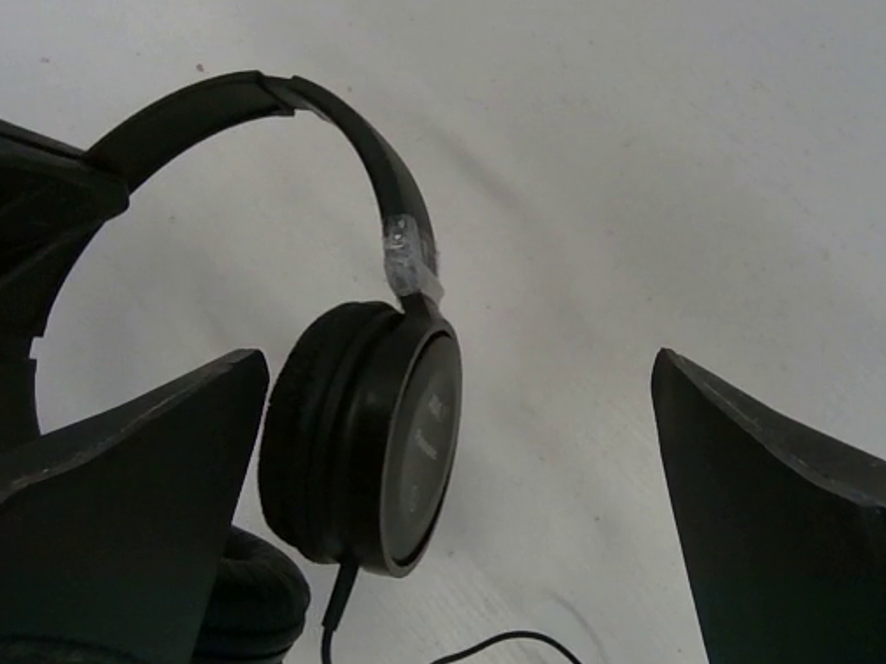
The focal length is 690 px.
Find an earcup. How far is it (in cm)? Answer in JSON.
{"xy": [312, 386], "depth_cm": 16.4}
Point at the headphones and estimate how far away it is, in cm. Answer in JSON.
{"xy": [358, 444], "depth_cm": 16.0}
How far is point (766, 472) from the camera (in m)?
0.094
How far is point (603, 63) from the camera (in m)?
0.394
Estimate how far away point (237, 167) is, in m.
0.413
